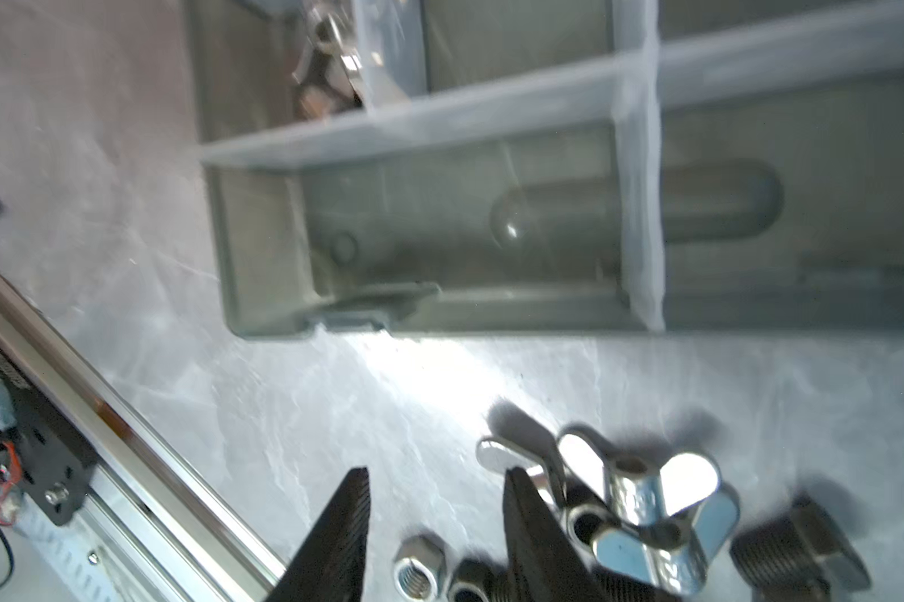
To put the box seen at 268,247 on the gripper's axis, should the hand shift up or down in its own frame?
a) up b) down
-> a
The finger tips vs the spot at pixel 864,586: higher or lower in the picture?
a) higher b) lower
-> a
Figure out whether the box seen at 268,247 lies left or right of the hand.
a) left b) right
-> a
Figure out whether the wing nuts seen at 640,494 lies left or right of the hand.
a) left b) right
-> b
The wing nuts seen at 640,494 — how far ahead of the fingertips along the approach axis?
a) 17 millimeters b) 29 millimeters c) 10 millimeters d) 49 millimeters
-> b
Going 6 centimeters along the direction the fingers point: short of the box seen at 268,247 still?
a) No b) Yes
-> b
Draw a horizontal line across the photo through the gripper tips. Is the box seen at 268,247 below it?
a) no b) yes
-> a
